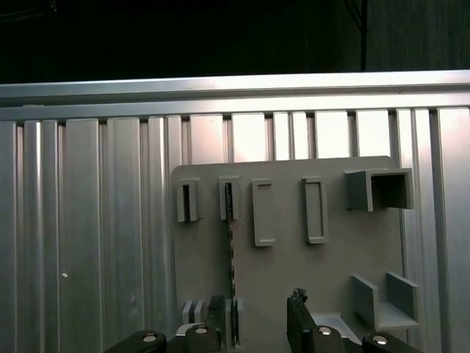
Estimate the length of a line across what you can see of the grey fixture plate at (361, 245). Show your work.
Actual span ≈ 20.7 cm
Edge pixels: (175, 261), (400, 251)
Span in pixels = √((400 - 175)² + (261 - 251)²) = 225 px
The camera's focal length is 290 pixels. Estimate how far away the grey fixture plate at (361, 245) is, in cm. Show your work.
Distance = focal length · actual span / span in pixels = 290 · 20.7 / 225 = 26.7 cm
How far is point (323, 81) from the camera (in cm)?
27.6
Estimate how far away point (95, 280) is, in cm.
27.0
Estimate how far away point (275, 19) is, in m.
1.09
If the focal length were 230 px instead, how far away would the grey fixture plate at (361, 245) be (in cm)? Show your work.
Distance = focal length · actual span / span in pixels = 230 · 20.7 / 225 = 21.2 cm
